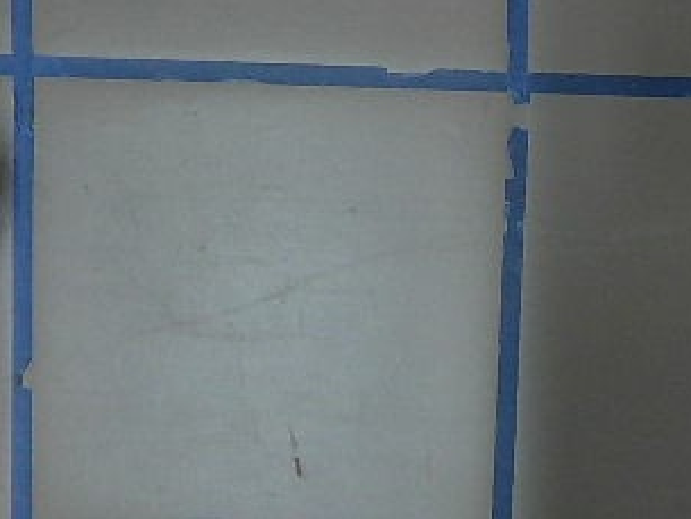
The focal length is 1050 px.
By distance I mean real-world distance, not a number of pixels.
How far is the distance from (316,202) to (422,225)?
0.053 meters

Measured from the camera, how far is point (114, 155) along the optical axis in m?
0.521

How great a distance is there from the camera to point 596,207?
0.496 meters

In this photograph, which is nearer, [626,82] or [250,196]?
[626,82]

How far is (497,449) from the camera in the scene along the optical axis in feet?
1.719

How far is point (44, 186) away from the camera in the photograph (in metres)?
0.528

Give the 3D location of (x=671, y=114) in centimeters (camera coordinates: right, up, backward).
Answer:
(15.5, 6.8, -48.4)

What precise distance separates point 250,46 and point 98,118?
82 mm

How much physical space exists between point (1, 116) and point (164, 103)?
0.079 metres

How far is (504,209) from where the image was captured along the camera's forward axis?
0.502 metres

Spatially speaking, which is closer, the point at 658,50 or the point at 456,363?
the point at 658,50

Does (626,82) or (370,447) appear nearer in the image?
(626,82)

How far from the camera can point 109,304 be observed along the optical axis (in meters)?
0.535

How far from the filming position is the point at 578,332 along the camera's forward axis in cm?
50.8

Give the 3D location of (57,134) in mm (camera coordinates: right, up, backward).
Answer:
(-138, 61, -522)

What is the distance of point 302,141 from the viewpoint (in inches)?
20.01

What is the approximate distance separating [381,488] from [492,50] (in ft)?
0.730

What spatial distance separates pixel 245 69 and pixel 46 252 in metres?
0.134

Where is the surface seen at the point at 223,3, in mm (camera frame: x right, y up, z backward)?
(-58, 122, -501)

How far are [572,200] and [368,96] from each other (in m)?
0.110

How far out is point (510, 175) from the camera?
499 mm
